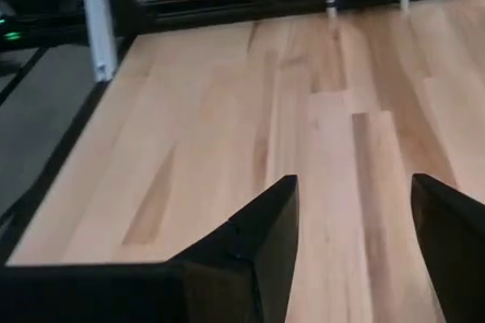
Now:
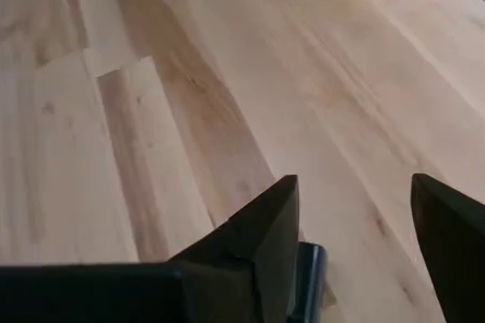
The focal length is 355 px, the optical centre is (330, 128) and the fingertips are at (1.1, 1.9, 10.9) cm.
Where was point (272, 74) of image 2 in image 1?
[484, 157]
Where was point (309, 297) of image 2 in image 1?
out of view
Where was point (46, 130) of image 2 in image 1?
[313, 140]
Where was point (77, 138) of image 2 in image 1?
[332, 154]
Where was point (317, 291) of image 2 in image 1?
out of view
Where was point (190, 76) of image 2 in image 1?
[418, 137]
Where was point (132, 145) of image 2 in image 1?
[370, 174]
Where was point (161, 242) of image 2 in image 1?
[383, 250]
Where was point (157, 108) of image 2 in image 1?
[391, 151]
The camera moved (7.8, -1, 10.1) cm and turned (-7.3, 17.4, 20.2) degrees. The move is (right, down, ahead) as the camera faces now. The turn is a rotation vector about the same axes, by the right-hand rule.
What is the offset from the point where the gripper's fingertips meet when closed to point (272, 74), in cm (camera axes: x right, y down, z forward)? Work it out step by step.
In image 1: (484, 157)
Lens distortion: small
With the camera's turn undone = (484, 157) rotated by (7.3, -17.4, -20.2) degrees = (363, 79)
Shift in x = 363 - 272 = 91 px
Pixels from centre = 363 - 330 = 33 px
Depth = (focal length * move right - pixels from centre * move ahead) / shift = (355 * 7.8 - 33 * 10.1) / 91 = (2769 - 333.3) / 91 = 2435.7 / 91 = 26.8 cm
Right of the camera = (x - centre x) * depth / focal length = (272 - 330) * 26.8 / 355 = -4.4 cm
Down from the camera = (y - centre y) * depth / focal length = (74 - 128) * 26.8 / 355 = -4.1 cm
Offset = (right, down, depth) - fingertips = (-4.4, -4.1, 26.8) - (1.1, 1.9, 10.9) = (-5.5, -6.0, 15.9) cm
Between the fingers? no
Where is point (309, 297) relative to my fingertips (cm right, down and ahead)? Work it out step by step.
In image 1: out of view, so can't triangulate
Estimated depth: about 15.5 cm
Right of the camera = (x - centre x) * depth / focal length = (309 - 330) * 15.5 / 355 = -0.9 cm
Down from the camera = (y - centre y) * depth / focal length = (297 - 128) * 15.5 / 355 = 7.4 cm
Offset = (right, down, depth) - fingertips = (-0.9, 7.4, 15.5) - (1.1, 1.9, 10.9) = (-2.0, 5.5, 4.6) cm
Between the fingers? no
